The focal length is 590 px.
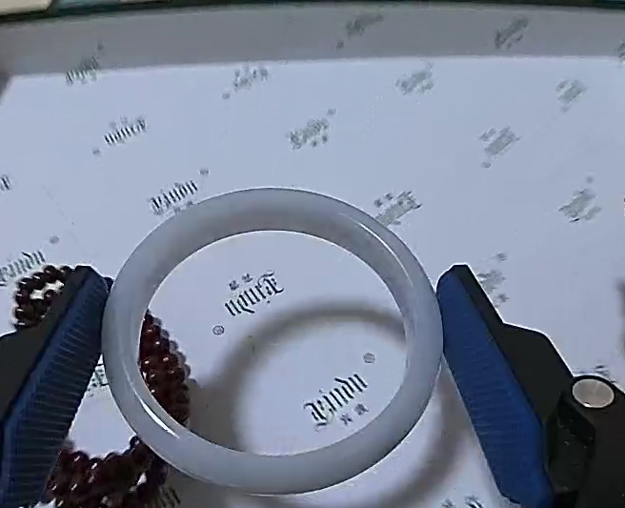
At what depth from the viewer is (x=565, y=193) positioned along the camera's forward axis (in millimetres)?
211

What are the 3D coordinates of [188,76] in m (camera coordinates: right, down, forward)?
(-0.054, -0.076, 0.242)

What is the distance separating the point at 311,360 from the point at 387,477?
40mm

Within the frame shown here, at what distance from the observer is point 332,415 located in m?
0.157

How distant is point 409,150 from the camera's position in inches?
8.71

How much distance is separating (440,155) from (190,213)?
0.402 feet

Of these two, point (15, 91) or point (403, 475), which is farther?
point (15, 91)

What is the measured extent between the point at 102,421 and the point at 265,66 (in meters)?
0.167

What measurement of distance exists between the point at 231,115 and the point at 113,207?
0.063 meters

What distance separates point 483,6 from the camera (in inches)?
9.46

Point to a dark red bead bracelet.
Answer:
[122, 477]

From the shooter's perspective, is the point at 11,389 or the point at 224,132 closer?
the point at 11,389

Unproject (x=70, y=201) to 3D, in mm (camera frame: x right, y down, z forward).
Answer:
(-86, -16, 196)

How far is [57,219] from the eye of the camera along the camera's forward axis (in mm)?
191

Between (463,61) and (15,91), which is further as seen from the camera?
(463,61)

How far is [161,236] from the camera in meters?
0.126

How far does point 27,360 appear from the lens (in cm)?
8.4

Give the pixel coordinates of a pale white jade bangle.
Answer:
(274, 468)

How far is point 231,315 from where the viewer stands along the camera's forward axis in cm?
17.4

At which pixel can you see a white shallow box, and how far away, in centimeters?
(46, 125), 21.9 centimeters
